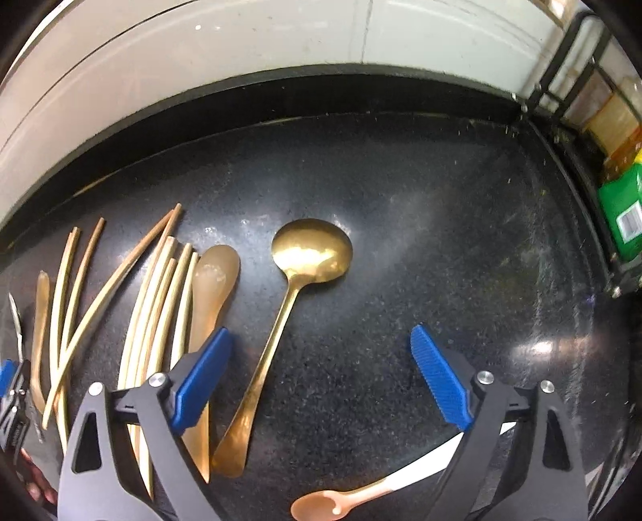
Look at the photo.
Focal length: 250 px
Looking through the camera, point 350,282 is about 12.8 cm away.
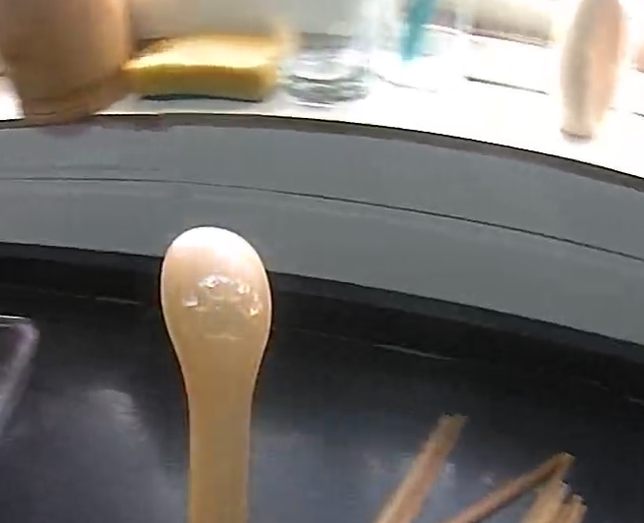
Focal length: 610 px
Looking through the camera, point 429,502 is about 35.6 cm away.
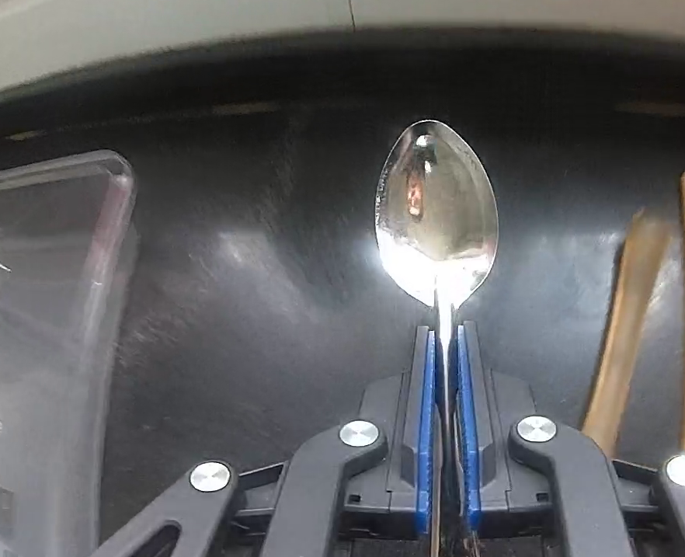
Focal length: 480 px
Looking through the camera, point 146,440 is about 19.1 cm away.
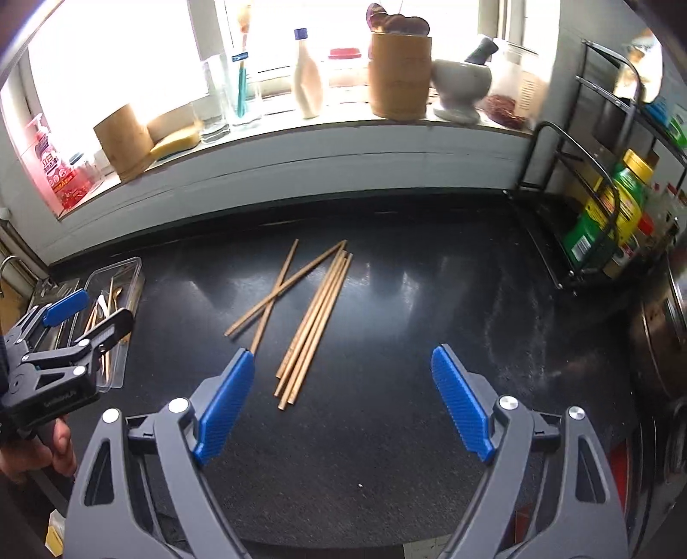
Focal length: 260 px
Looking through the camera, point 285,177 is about 41.2 cm away.
